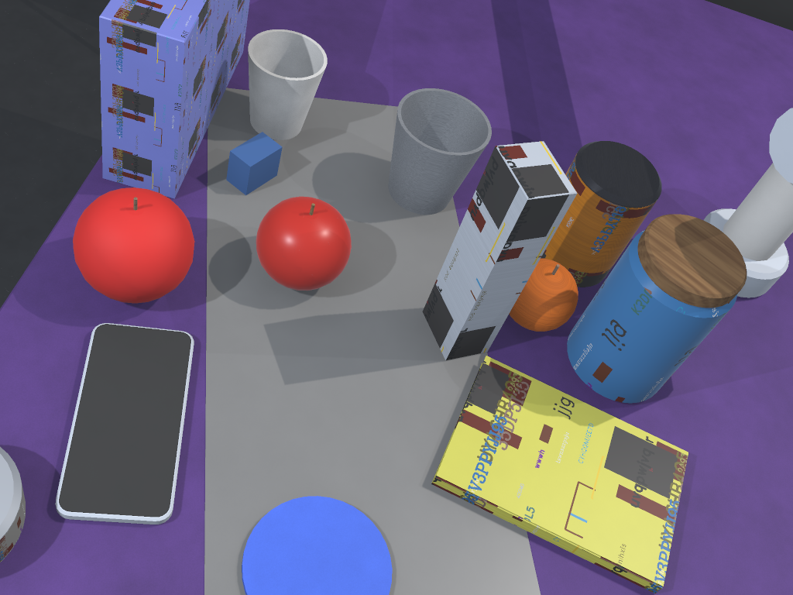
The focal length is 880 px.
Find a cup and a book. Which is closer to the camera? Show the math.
Cup: pixel (427, 166), depth ~ 71.9 cm
Book: pixel (566, 473), depth ~ 63.1 cm
Depths: 63.1 < 71.9
Answer: book
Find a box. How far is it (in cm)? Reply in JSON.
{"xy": [163, 84], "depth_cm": 62.8}
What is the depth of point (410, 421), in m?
0.640
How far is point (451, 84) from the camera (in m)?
0.901
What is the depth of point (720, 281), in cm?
60.3
